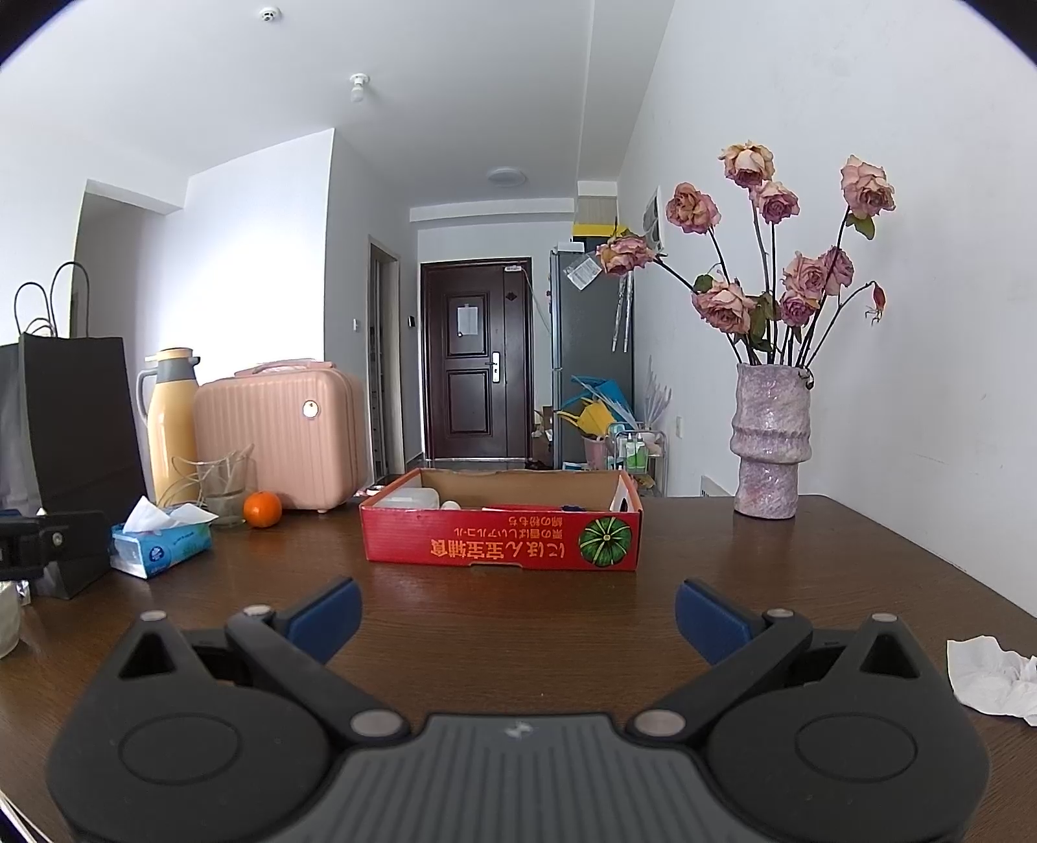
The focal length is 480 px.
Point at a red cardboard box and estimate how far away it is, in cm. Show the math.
Position in the image: (535, 534)
Edge pixels: (361, 517), (641, 521)
Span in the image = √((641 − 361)² + (521 − 517)²) = 280 px
Physical span ≈ 32.2 cm
Depth = focal length × physical span / span in the image = 480 × 32.2 / 280 = 55.2 cm
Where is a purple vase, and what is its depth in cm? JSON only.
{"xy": [772, 414], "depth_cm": 64.7}
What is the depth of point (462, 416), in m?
5.075
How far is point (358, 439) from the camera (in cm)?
80.2
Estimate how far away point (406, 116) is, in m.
2.476
